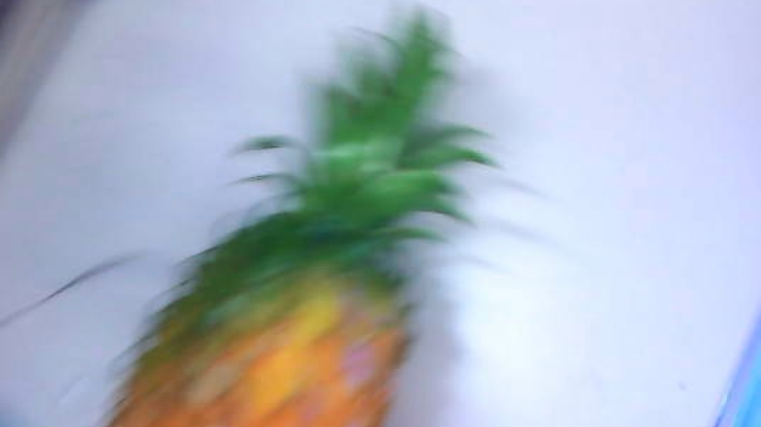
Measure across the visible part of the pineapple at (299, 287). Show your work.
Actual span ≈ 8.6 cm
Edges: (213, 248), (406, 335)
Span in pixels = √((406 - 213)² + (335 - 248)²) = 212 px
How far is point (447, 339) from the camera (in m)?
0.294
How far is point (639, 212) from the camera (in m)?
0.278
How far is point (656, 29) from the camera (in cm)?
29.9
